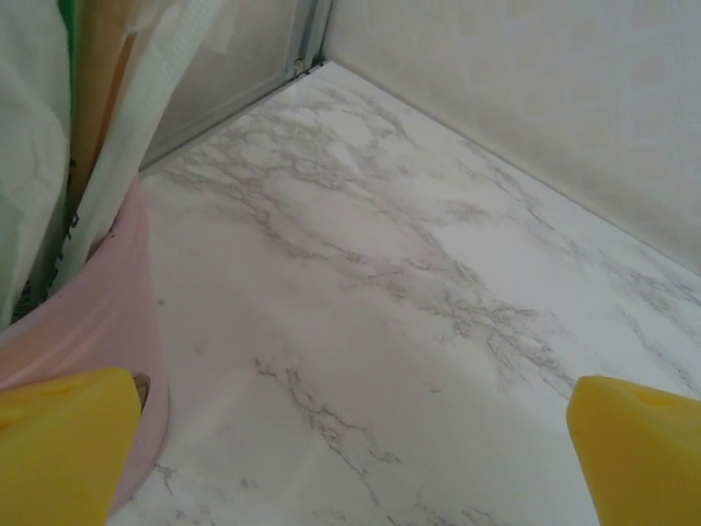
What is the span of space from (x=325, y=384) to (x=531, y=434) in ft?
0.441

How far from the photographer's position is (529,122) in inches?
17.36

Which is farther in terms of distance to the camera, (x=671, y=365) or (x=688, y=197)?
(x=688, y=197)

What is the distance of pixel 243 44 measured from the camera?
40.9cm

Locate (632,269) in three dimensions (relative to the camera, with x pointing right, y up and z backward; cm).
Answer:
(26.6, -0.7, -39.9)

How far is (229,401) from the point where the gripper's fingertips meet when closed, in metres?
0.154

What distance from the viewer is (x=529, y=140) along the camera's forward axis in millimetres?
453

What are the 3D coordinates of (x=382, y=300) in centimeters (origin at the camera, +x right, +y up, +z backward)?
(2.3, -2.7, -29.5)

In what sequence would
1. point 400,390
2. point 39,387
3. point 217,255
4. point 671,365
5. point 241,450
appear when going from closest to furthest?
point 39,387 < point 241,450 < point 400,390 < point 217,255 < point 671,365

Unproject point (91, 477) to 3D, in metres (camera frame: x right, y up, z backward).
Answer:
(-0.049, -0.041, -0.081)

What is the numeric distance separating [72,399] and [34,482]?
1.4cm

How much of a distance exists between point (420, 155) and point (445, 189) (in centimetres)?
4.6

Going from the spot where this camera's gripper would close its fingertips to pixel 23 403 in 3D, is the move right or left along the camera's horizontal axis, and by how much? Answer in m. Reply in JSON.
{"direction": "left", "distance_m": 0.058}

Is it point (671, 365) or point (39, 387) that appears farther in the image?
point (671, 365)

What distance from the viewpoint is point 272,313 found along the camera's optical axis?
26.6 centimetres

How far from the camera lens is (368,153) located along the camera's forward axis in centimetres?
38.9

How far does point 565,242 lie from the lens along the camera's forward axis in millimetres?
393

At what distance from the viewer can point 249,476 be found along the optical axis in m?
0.209

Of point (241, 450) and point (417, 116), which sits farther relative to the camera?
point (417, 116)

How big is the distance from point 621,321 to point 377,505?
10.26 inches

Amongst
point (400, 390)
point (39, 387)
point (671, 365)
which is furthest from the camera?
point (671, 365)

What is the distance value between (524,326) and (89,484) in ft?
0.978

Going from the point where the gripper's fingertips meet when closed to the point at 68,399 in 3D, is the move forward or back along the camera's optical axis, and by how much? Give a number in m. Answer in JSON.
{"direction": "back", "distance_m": 0.019}

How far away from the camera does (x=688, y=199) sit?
0.411 m

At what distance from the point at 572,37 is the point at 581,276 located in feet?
0.698

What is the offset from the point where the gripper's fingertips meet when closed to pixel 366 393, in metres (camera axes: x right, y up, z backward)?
(0.009, -0.048, -0.157)

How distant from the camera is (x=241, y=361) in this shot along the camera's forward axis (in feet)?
0.796
